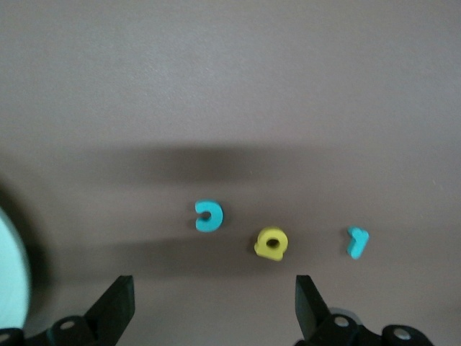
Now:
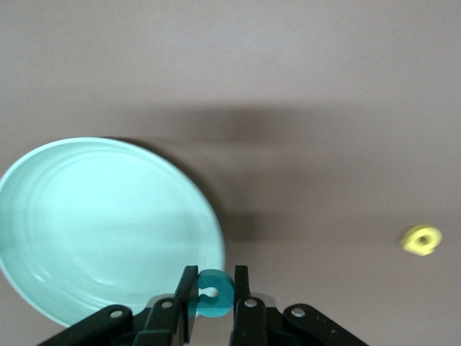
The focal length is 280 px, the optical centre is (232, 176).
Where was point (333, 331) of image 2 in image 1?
on the gripper
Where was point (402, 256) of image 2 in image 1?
[258, 263]
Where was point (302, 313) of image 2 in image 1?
on the gripper
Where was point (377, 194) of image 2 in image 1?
[218, 194]
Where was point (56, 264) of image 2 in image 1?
out of view
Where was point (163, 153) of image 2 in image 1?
out of view
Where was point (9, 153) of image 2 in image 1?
out of view
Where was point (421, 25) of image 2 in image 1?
[230, 17]
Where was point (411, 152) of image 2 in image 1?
[246, 147]
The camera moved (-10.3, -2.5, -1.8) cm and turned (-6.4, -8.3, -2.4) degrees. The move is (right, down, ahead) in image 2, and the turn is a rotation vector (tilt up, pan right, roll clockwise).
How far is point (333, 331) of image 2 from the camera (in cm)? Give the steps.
Same point in image 1: it moves with the camera, so can't triangulate
Depth ≈ 9.8 cm
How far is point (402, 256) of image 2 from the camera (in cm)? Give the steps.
Same point in image 1: (258, 263)
Lens distortion: small
With the camera's turn undone = (258, 263) rotated by (6.4, 8.3, 2.4) degrees = (295, 233)
Shift in x = 295 − 402 = -107 px
Pixels from centre = 295 − 232 = 63 px
Depth = (focal length × move right − pixels from centre × move ahead) / shift = (280 × (-10.3) − 63 × (-1.8)) / (-107) = (-2884 − (-113.4)) / (-107) = -2770.6 / (-107) = 25.9 cm
